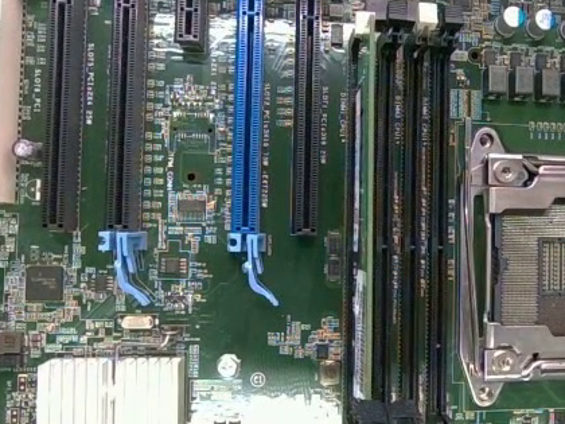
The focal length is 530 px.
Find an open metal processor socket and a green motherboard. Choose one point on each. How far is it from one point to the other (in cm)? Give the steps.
Open metal processor socket: at (562, 261), depth ≈ 20.0 cm
Green motherboard: at (199, 335), depth ≈ 18.4 cm
Gap in the image plane ≈ 13.5 cm
Depth gap = 20.0 − 18.4 = 1.6 cm
Total distance = √(gap in the image plane² + depth gap²) = √(13.5² + 1.6²) = 13.6 cm
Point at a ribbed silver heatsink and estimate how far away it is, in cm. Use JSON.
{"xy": [106, 423], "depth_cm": 17.3}
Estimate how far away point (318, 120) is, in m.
0.190
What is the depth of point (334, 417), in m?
0.189
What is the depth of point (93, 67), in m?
0.181
